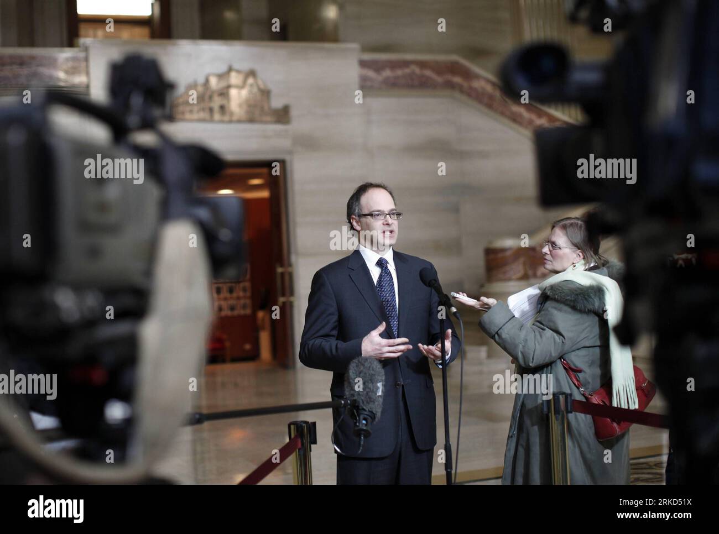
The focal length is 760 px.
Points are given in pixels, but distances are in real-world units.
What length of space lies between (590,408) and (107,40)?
34.3 ft

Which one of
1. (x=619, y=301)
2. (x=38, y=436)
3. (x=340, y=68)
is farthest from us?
(x=340, y=68)

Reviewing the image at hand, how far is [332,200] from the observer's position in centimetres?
1300

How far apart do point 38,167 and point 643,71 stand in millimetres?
1009

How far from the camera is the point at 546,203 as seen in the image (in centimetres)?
151

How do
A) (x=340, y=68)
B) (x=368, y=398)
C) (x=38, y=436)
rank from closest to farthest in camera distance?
(x=38, y=436) < (x=368, y=398) < (x=340, y=68)

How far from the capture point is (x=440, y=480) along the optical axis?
5.92m

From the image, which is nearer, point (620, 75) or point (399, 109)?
point (620, 75)

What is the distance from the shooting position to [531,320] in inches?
163

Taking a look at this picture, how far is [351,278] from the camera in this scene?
3736 mm

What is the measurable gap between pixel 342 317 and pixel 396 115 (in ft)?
32.5

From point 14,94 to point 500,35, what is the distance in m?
8.65

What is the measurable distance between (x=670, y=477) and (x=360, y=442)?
2.10 m

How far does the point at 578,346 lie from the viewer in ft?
13.1

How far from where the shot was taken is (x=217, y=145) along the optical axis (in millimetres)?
12578

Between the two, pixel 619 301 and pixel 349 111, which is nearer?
pixel 619 301

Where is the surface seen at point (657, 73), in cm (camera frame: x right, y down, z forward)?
(49, -32, 124)

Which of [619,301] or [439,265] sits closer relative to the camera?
[619,301]

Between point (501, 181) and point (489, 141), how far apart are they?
0.75 m

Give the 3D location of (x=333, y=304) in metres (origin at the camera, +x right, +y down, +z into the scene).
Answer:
(-0.13, 0.19, 3.71)

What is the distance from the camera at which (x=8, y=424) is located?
1.09m

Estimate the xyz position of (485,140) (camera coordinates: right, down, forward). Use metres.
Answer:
(2.23, -2.24, 13.40)

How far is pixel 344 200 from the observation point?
13.0 m
